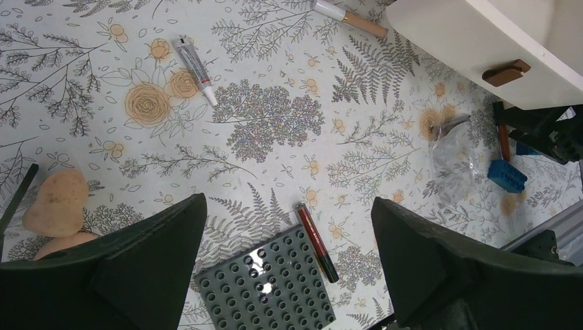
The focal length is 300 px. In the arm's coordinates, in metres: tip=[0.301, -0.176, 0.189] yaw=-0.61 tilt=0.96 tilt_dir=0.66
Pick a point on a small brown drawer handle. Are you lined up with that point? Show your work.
Small brown drawer handle: pixel (504, 73)
Where the gripper would land, going straight down: (223, 189)
Error right in the image ≈ 0.264 m
Error up in the image ≈ 0.123 m
Image right, in the arm's axes = (cos(yaw), sin(yaw)) = (cos(-0.61), sin(-0.61)) = (0.820, -0.573)
Image up, in the arm's axes = (-sin(yaw), cos(yaw)) = (0.573, 0.820)
Move = error right × image right + error up × image up = 0.264 × (0.820, -0.573) + 0.123 × (0.573, 0.820) = (0.287, -0.050) m
Goal = tip + move = (0.301, -0.176) + (0.287, -0.050) = (0.588, -0.226) m
Distance to move = √(0.287² + (-0.050)²) = 0.291 m
Lined up (within 0.02 m)? 0.291 ≥ 0.02, so no
